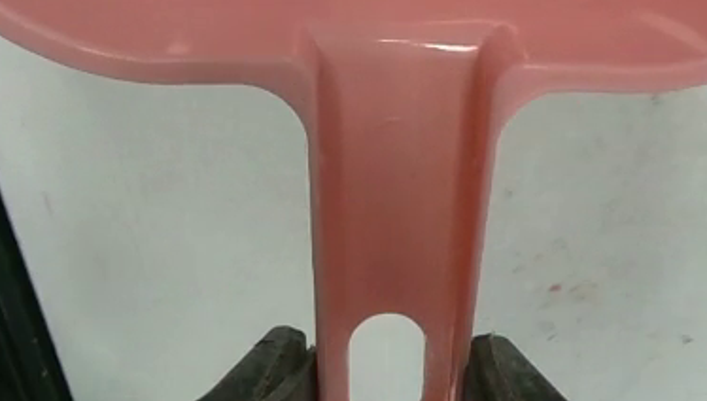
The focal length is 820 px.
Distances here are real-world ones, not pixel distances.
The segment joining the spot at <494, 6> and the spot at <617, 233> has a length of 0.243 meters.
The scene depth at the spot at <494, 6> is 0.124 meters.
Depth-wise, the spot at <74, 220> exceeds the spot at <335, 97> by 0.219 meters.
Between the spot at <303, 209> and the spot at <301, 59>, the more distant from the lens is the spot at <303, 209>.
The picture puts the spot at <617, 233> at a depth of 0.345 meters.
